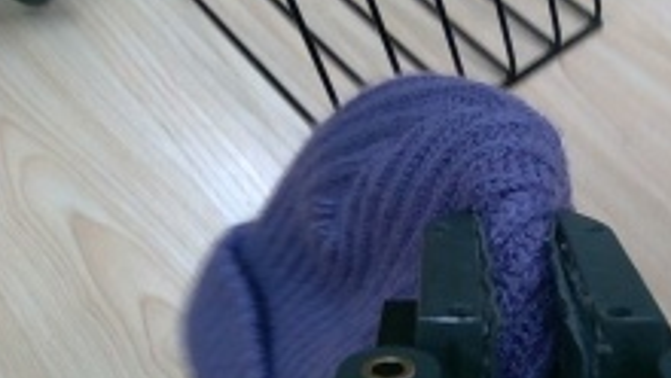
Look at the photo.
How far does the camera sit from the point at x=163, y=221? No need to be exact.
312 mm.
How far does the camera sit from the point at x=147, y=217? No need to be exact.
314 mm.
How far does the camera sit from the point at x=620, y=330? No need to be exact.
70 mm.
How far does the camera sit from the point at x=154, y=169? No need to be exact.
328 mm.
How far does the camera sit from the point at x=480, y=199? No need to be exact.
108 mm.
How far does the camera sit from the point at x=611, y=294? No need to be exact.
75 mm.
